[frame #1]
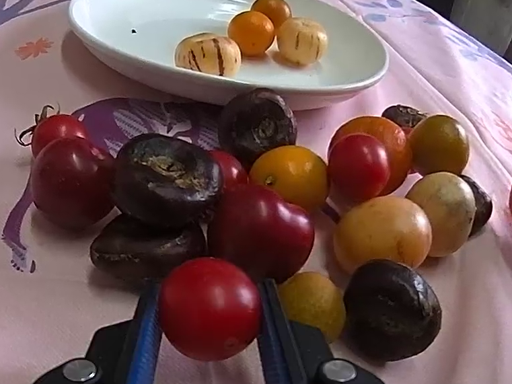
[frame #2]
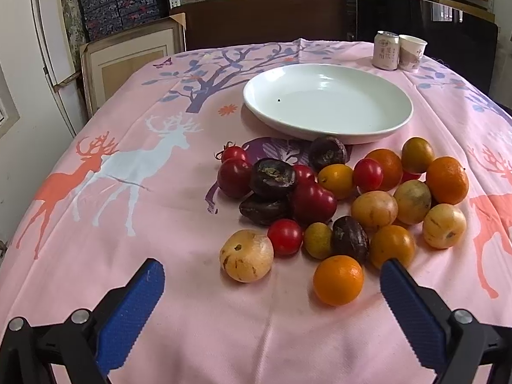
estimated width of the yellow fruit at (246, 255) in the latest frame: 4.2 centimeters
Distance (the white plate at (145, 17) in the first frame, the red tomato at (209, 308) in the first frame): 31.1 centimeters
